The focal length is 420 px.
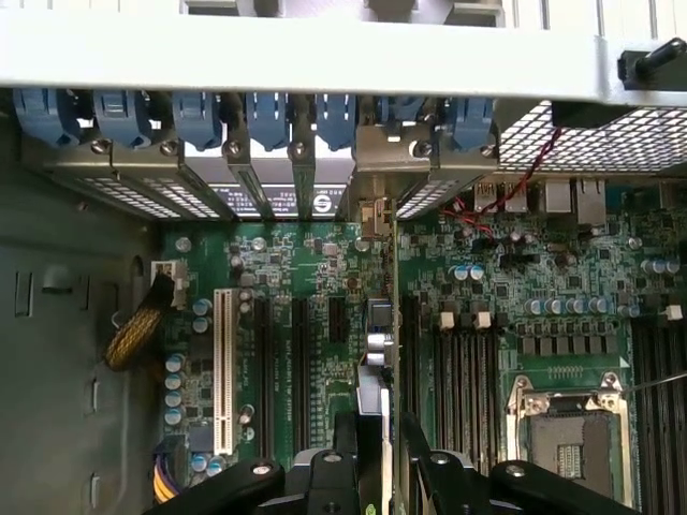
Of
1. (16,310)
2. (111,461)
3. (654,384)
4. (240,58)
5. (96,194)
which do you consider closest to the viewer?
(240,58)

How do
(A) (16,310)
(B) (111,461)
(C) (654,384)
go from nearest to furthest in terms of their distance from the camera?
(A) (16,310), (B) (111,461), (C) (654,384)

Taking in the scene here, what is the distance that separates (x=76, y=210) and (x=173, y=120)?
0.213 ft

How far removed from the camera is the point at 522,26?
29.0 cm

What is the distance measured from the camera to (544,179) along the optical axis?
0.744 feet

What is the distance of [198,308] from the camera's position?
0.23 m

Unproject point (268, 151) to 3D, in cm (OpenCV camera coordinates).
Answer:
(-2.3, -3.4, 13.1)

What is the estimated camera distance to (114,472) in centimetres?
18.9

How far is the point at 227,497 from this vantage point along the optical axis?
0.08 m

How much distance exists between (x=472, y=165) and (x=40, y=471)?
17.4cm

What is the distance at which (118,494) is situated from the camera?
0.630 ft

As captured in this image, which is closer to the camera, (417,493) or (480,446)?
(417,493)

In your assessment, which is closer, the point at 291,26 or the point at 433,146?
the point at 291,26

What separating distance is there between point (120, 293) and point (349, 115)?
14.4cm

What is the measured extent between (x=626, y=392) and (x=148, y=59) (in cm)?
28.7

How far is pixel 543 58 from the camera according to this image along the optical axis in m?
0.10

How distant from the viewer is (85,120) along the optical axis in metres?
0.12

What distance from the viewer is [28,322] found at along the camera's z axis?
0.435 ft

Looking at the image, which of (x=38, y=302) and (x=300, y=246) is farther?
(x=300, y=246)

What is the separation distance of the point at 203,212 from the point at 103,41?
13.0cm

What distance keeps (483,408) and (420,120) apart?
177 millimetres

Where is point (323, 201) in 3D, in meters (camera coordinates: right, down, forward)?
(-0.009, -0.029, 0.198)

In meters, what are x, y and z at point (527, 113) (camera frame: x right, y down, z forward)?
(0.061, -0.050, 0.139)
